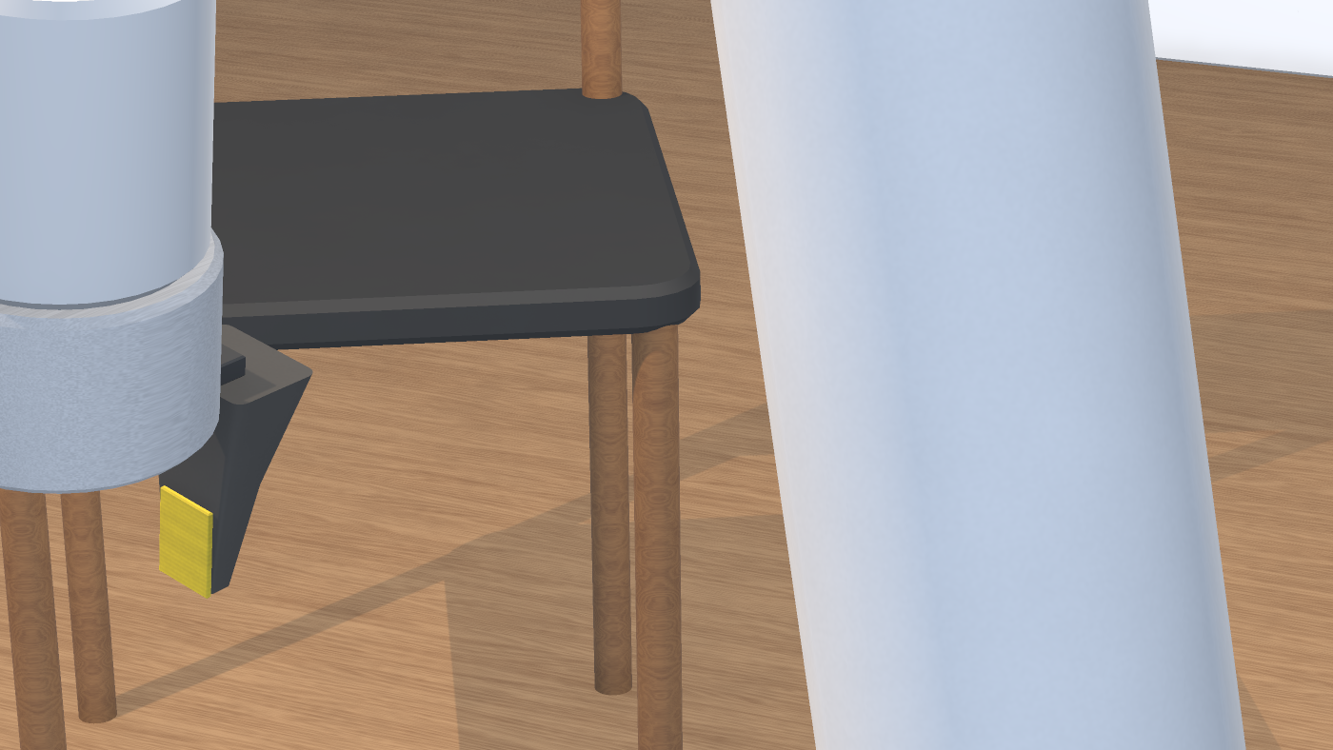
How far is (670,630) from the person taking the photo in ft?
6.90

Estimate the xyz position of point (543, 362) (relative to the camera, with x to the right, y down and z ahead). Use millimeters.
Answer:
(-114, -12, 3174)

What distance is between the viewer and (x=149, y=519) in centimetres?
284.9

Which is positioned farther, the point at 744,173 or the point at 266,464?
the point at 266,464

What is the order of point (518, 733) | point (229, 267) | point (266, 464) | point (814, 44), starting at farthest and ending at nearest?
point (518, 733)
point (229, 267)
point (266, 464)
point (814, 44)

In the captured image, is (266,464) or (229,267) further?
(229,267)

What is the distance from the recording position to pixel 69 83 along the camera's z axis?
0.73m

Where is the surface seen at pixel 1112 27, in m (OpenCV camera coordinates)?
(0.047, -0.036, 0.358)

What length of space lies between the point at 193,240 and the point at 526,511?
6.852 ft

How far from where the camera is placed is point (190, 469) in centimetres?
85.1

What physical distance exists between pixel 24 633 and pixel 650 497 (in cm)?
38.5

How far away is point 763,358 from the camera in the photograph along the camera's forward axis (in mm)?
376

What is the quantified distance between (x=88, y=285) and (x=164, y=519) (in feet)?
0.40

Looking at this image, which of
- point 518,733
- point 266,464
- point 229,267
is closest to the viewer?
point 266,464

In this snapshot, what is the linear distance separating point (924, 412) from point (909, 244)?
1.7 cm

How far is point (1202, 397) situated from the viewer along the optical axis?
3.08 m

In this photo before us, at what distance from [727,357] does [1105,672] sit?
9.266ft

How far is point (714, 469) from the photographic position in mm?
2933

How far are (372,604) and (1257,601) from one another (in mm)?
692

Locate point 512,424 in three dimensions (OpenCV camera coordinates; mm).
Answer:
(-136, 44, 3032)

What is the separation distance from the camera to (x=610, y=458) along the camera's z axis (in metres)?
2.47

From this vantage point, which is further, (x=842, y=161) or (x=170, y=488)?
(x=170, y=488)

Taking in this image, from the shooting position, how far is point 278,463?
9.703ft
